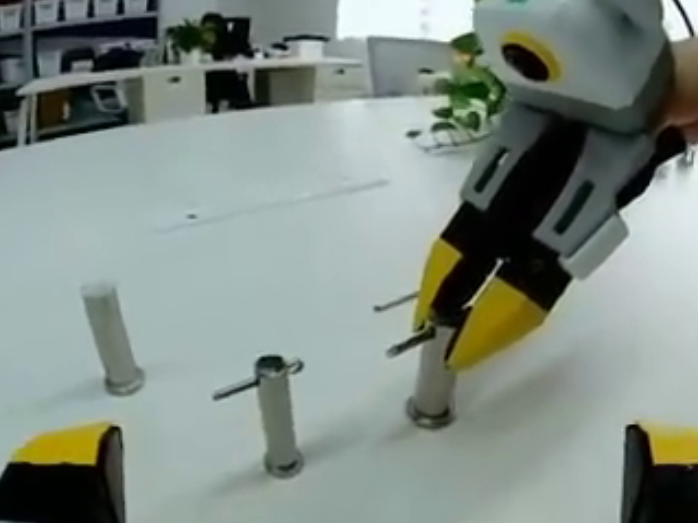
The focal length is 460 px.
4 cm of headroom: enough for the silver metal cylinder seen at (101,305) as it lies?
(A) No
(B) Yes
A
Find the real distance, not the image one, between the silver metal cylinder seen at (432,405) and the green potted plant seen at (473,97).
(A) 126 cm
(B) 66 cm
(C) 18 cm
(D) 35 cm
B
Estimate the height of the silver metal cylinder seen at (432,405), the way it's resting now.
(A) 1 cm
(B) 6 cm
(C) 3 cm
B
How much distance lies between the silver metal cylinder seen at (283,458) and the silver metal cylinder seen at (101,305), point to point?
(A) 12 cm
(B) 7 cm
A
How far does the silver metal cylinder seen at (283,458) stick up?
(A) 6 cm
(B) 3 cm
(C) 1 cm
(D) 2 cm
A
